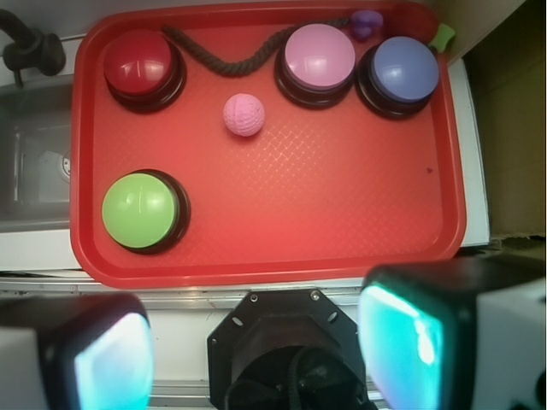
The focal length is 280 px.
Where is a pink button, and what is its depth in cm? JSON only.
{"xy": [318, 57], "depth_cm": 26.8}
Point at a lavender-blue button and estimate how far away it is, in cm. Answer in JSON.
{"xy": [403, 71], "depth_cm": 26.8}
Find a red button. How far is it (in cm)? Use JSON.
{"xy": [139, 64], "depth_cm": 26.9}
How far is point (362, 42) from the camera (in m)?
0.301
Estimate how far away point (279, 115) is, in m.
0.299
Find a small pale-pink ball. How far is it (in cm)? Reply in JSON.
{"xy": [244, 114], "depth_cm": 27.2}
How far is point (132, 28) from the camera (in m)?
0.300
